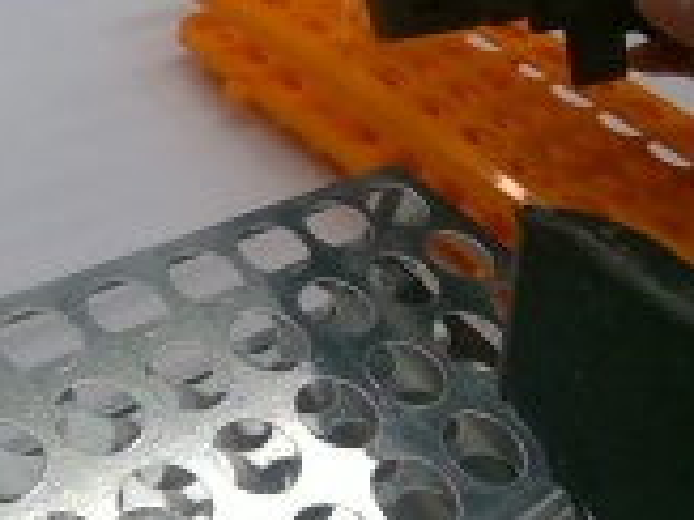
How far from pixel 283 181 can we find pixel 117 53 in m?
0.111

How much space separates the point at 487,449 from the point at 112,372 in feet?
0.274

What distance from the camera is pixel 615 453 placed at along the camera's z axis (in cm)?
9.0

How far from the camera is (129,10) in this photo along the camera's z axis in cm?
45.7

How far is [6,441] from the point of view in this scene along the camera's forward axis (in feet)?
0.560

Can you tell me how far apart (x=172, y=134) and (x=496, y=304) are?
18.9 centimetres

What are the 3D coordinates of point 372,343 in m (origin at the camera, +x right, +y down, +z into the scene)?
(0.005, 0.020, 0.224)

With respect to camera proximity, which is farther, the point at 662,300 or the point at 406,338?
the point at 406,338

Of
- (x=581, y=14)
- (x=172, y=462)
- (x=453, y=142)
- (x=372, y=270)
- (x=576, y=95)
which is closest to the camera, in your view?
(x=172, y=462)

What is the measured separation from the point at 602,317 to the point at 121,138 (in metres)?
0.314

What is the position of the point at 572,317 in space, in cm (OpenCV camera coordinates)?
(2.1, 0.6, 9.6)

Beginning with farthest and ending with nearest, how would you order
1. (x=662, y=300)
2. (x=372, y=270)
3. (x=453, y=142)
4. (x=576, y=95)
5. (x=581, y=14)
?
(x=576, y=95) > (x=453, y=142) > (x=581, y=14) > (x=372, y=270) > (x=662, y=300)

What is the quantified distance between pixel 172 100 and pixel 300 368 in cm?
22.9

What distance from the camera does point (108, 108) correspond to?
1.280ft

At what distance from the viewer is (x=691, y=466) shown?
0.080 metres

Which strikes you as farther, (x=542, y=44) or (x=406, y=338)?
(x=542, y=44)

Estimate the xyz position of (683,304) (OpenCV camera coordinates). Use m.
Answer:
(0.027, 0.004, 0.083)

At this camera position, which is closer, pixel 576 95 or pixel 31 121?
pixel 31 121

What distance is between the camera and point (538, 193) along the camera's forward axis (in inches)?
13.62

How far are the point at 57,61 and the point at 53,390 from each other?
26.0cm

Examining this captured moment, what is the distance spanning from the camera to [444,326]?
0.791 feet

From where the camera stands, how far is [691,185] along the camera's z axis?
37.9 cm

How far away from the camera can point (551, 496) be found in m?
0.208
